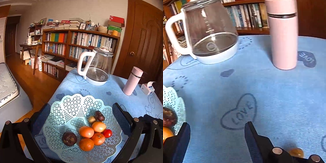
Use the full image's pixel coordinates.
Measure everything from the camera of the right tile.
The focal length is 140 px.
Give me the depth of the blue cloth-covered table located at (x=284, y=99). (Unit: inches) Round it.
10

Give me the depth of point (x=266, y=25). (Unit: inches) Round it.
41

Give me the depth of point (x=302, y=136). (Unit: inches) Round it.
7

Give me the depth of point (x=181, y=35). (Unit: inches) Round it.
70

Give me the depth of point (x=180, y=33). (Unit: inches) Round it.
66

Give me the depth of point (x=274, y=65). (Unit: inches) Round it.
13

